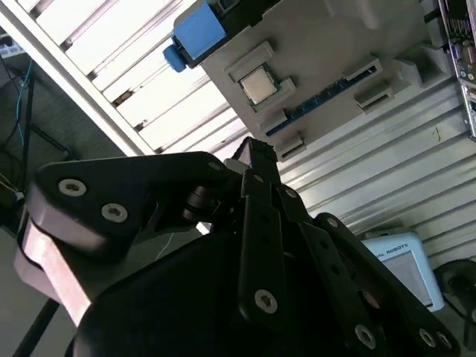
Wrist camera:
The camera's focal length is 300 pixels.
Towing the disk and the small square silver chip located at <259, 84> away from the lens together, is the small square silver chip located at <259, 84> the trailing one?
No.
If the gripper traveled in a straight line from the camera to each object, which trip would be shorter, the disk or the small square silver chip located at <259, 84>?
The disk.
